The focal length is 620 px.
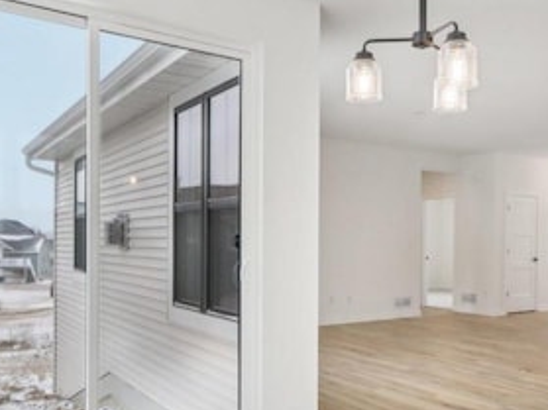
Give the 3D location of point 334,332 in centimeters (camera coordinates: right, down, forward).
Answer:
(83, 169, 800)

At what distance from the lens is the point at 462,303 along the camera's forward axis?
1001cm

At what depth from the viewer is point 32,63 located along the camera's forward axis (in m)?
3.41

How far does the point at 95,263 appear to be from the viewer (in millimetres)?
3405

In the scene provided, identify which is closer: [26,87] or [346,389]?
[26,87]

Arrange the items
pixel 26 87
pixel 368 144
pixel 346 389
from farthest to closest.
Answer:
pixel 368 144, pixel 346 389, pixel 26 87

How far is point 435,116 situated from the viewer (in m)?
7.26

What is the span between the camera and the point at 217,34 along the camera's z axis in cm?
371

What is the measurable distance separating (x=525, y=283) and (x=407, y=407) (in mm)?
6566

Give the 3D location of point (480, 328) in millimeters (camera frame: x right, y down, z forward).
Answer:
(2837, 1701, 8026)

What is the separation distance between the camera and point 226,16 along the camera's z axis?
3.73 meters

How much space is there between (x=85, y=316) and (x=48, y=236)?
460 millimetres

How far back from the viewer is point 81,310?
3.40m

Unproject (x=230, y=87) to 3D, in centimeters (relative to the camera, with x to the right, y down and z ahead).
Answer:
(-24, -72, 396)

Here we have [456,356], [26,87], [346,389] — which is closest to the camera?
[26,87]

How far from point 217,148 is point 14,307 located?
1.45 m

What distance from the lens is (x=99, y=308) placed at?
134 inches

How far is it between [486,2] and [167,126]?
83.1 inches

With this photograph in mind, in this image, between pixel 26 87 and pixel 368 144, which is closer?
pixel 26 87

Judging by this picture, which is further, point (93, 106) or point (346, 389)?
point (346, 389)

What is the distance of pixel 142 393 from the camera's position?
3606 mm

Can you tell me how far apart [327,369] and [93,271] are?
9.60ft

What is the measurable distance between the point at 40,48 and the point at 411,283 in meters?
7.29
